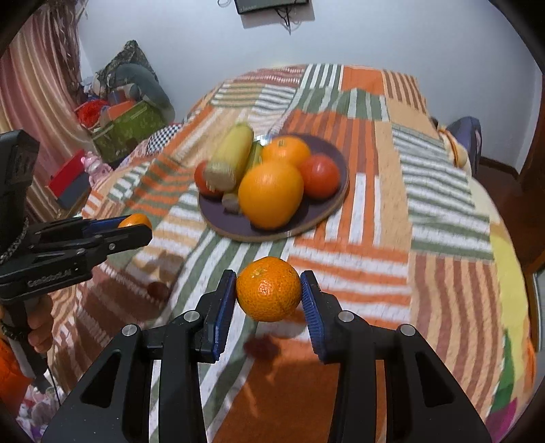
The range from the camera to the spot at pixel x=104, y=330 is 15 centimeters.
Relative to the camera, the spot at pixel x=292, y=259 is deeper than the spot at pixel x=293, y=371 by 6 centimeters.
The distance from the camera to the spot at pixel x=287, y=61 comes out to 96 centimeters.
